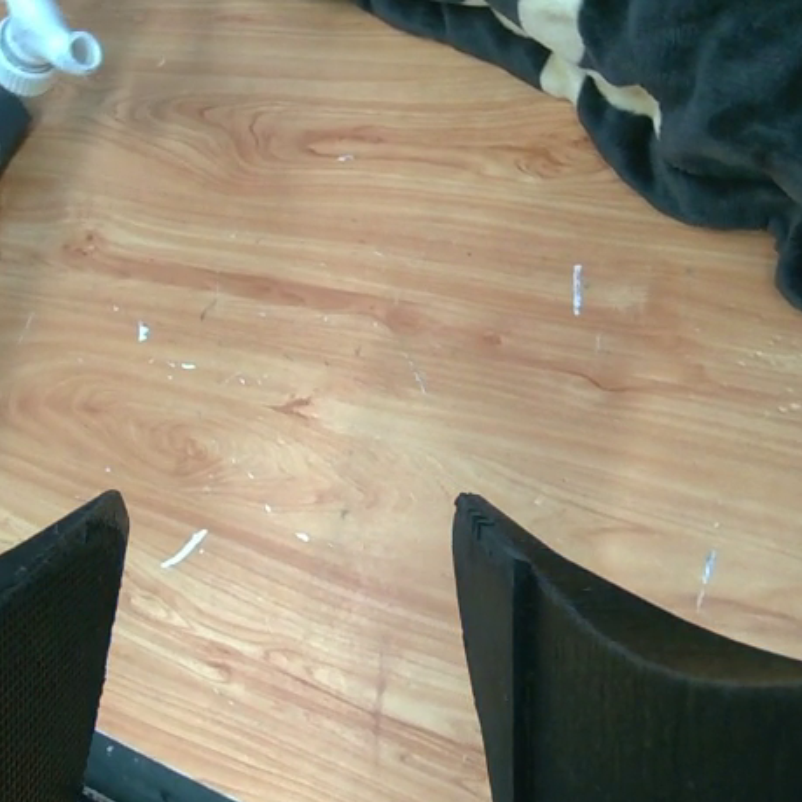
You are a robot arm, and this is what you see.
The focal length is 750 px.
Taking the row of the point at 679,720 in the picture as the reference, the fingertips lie above it.
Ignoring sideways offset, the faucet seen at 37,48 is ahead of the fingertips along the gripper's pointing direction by 31.3 centimetres.
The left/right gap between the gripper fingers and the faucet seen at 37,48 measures 14.2 centimetres left.
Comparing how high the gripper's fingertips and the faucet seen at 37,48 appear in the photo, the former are lower.
